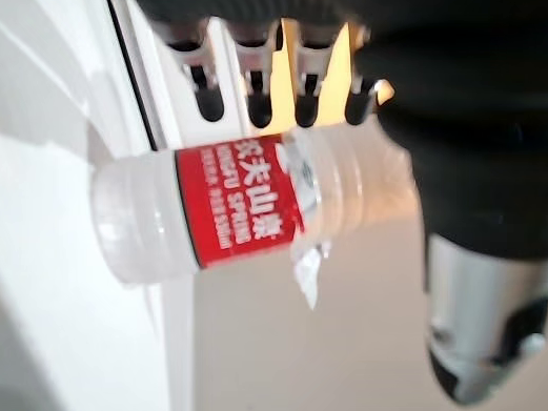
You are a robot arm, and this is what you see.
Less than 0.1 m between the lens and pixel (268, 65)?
nope
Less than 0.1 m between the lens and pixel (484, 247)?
yep
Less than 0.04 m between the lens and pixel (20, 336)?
nope
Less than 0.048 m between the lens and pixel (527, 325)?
nope
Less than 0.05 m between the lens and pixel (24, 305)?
nope
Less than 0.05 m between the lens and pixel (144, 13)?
nope
